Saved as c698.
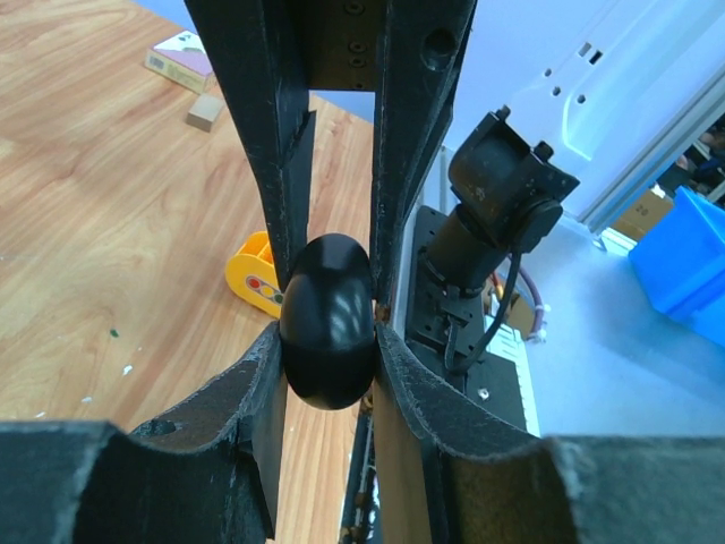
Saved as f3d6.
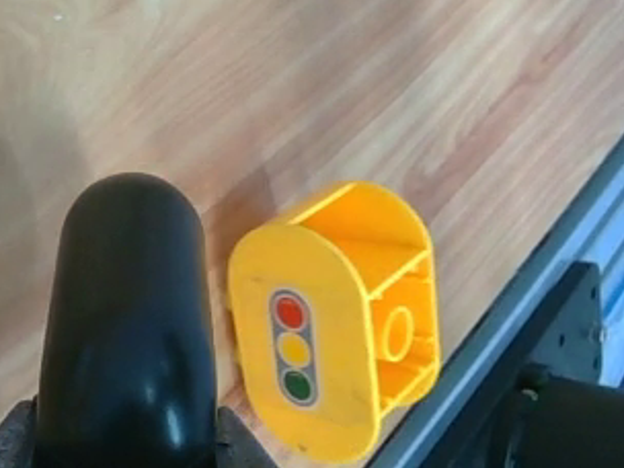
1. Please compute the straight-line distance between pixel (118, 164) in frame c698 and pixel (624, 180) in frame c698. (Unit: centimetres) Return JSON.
{"result_cm": 64.2}
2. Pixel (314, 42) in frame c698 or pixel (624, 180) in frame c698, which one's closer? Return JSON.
{"result": "pixel (314, 42) in frame c698"}
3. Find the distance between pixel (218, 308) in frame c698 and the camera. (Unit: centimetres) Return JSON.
{"result_cm": 31.8}
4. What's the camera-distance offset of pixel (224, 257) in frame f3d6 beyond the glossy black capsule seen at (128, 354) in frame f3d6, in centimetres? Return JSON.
{"result_cm": 10.9}
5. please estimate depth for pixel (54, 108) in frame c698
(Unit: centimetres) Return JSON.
{"result_cm": 38.4}
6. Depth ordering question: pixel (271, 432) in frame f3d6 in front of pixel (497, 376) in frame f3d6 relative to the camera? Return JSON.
{"result": true}
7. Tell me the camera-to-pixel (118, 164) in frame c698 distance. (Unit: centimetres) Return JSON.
{"result_cm": 37.2}
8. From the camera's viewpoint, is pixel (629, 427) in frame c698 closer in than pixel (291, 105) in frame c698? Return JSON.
{"result": false}
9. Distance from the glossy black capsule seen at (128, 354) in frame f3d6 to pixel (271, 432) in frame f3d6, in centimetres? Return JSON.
{"result_cm": 12.2}
